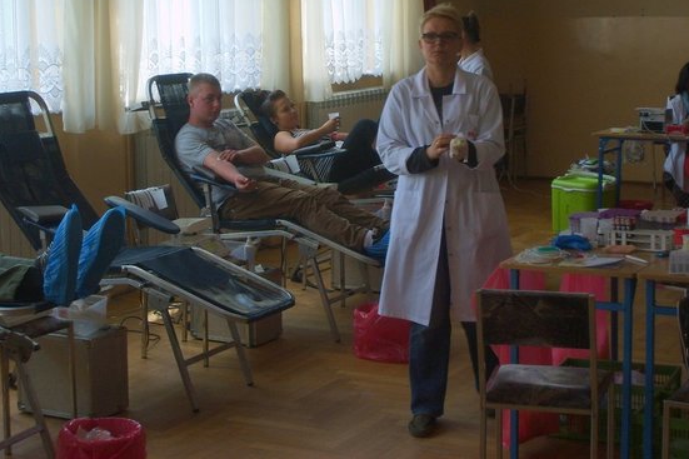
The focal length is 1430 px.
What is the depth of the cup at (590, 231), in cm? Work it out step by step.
Edge pixels: (591, 216), (591, 243)
Actual span ≈ 10.5 cm
Span in pixels = 243 − 216 = 27 px
Distance = focal length × actual span ÷ span in pixels = 1430 × 10.5 ÷ 27 = 556.1 cm
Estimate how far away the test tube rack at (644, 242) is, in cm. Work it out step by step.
Edge pixels: (607, 240), (673, 242)
Actual span ≈ 25.8 cm
Span in pixels = √((673 − 607)² + (242 − 240)²) = 66 px
Distance = focal length × actual span ÷ span in pixels = 1430 × 25.8 ÷ 66 = 559.0 cm
